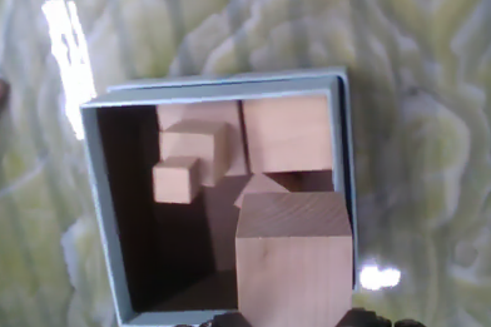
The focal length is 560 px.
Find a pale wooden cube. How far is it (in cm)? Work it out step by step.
Location: (315, 243)
Edge pixels: (237, 267), (352, 267)
Span in pixels = 352 - 237 = 115 px
Actual span: about 3.4 cm
Distance from the camera = focal length * actual span / span in pixels = 560 * 3.4 / 115 = 16.6 cm
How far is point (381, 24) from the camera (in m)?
0.361
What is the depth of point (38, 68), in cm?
39.6
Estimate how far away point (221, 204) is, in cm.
40.3
